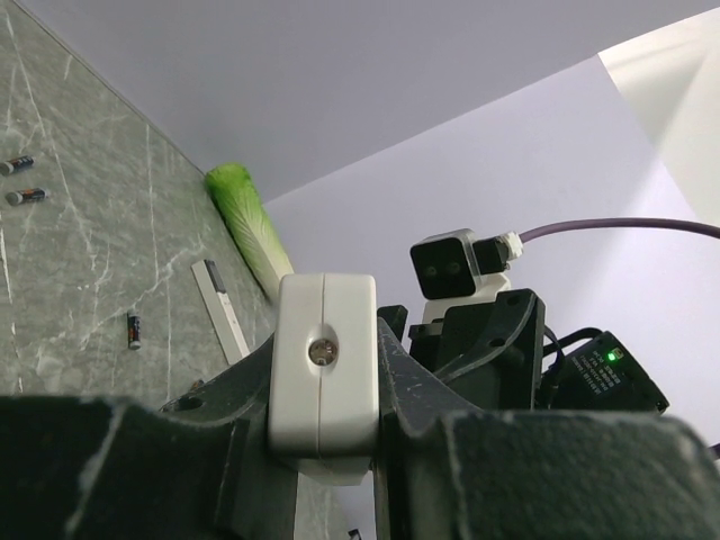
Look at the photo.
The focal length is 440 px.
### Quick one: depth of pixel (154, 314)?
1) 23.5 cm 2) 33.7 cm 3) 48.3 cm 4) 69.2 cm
3

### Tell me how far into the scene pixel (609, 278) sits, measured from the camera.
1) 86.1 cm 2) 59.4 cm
1

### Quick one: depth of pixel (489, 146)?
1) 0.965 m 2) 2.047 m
1

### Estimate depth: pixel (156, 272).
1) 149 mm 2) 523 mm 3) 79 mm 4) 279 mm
2

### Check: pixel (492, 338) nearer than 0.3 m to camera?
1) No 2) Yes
2

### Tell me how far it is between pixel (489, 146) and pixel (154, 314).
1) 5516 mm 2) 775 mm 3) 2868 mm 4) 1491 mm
2

